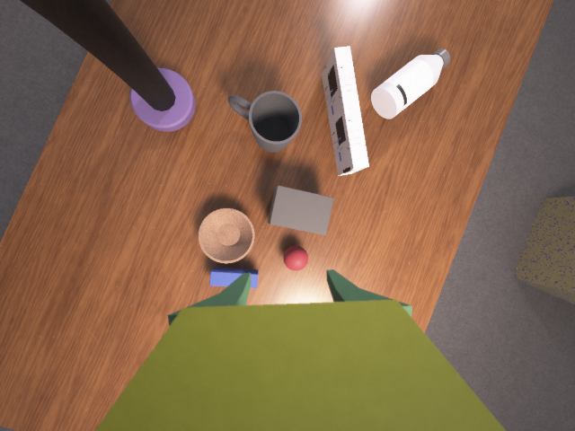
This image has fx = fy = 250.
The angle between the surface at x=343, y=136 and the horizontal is 90°.
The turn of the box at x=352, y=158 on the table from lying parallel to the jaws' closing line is 82°.
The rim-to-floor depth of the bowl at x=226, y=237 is 0.024 m.
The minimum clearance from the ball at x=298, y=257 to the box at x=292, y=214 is 0.026 m.
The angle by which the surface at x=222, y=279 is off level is 0°.
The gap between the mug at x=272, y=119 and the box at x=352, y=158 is 0.062 m.
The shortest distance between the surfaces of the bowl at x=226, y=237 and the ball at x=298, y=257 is 0.052 m.
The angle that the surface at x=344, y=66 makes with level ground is 0°.
